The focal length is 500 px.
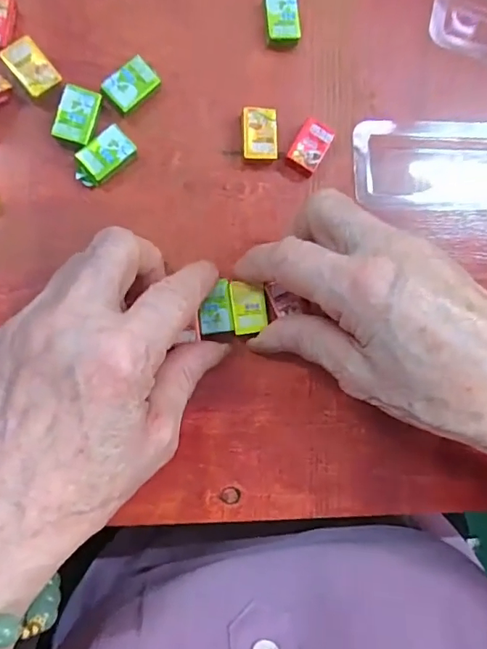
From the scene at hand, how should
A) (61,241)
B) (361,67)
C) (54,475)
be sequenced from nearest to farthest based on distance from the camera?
(54,475) < (61,241) < (361,67)

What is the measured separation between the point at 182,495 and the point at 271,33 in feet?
0.765

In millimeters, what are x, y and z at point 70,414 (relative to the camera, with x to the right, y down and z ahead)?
(-58, 30, 168)

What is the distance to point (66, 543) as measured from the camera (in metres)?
0.174

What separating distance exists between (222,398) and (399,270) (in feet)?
0.348

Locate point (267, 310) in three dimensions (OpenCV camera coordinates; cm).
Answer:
(1.2, -0.7, 24.2)

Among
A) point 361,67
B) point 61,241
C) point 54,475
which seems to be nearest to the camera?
point 54,475

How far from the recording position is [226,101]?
0.824ft

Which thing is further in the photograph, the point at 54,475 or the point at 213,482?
the point at 213,482

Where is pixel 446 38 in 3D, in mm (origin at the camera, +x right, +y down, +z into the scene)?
(110, -154, 268)

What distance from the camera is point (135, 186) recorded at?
9.63 inches

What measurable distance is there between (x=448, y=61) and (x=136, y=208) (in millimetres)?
186

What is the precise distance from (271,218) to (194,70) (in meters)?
0.083

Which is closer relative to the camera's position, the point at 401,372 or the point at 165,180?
the point at 401,372

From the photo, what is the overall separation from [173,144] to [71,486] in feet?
0.544

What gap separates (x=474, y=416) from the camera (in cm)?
18.2

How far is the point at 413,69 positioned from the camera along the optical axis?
0.878ft

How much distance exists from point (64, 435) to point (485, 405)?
5.82 inches

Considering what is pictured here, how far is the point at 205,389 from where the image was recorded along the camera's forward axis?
0.240 metres

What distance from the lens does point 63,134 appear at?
23.2cm

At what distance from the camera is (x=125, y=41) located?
24.4 centimetres

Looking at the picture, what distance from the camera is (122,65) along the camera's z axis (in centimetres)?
24.1

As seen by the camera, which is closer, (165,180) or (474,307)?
(474,307)
